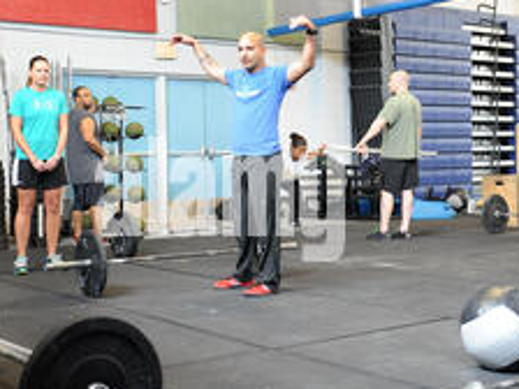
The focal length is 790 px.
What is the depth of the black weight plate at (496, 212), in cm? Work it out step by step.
Opposite edges: (495, 194), (495, 234)
Real span ≈ 36.0 cm
Apparent span = 234 - 194 = 40 px
Depth = focal length * real span / apparent span = 790 * 36.0 / 40 = 711.0 cm
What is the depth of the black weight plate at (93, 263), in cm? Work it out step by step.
Opposite edges: (86, 229), (98, 298)
Real span ≈ 35.0 cm
Apparent span = sqrt((98 - 86)^2 + (298 - 229)^2) = 70 px
Depth = focal length * real span / apparent span = 790 * 35.0 / 70 = 395.0 cm
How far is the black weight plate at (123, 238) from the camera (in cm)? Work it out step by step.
Opposite edges: (123, 213), (123, 257)
Real span ≈ 32.1 cm
Apparent span = 257 - 213 = 44 px
Depth = focal length * real span / apparent span = 790 * 32.1 / 44 = 576.3 cm
